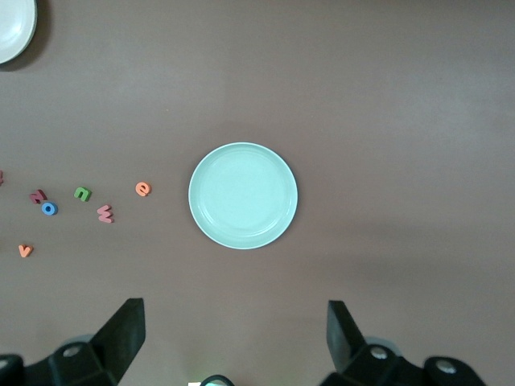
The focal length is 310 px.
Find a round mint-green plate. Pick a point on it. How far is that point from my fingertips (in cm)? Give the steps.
Where the fingertips would meet: pixel (238, 307), depth ≈ 16.4 cm
Round mint-green plate: pixel (242, 196), depth ≈ 58.8 cm
Ahead = object depth − fingertip depth = 58.8 − 16.4 = 42.4 cm
Right of the fingertips ≈ -2.1 cm
Down from the fingertips ≈ -5.5 cm
Distance = √(ahead² + right² + down²) = √(42.4² + (-2.1)² + (-5.5)²) = 42.8 cm
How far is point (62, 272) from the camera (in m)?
0.636
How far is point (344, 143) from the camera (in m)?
0.568
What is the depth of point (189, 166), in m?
0.586
